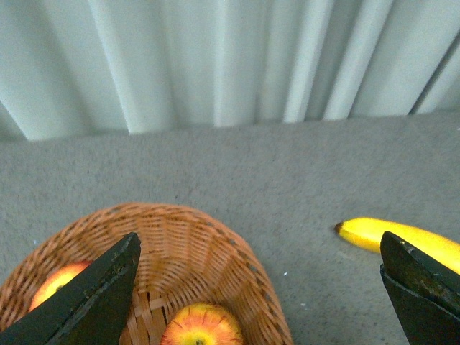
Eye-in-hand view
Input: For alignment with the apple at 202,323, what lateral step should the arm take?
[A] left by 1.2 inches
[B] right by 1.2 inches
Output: A
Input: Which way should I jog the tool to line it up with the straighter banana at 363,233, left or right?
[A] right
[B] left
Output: A
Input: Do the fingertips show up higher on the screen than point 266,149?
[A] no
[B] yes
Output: A
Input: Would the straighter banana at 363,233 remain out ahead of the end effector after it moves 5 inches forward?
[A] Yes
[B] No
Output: A
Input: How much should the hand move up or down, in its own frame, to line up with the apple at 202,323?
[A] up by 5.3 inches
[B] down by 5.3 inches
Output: B
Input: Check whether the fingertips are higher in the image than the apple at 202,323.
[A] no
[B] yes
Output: B
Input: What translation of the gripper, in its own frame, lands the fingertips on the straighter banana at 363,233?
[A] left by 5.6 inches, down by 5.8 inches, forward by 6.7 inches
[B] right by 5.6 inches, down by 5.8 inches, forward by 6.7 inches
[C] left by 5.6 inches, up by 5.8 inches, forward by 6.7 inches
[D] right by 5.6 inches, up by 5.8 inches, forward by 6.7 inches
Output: B
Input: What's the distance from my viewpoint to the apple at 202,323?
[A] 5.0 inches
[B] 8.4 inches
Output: B
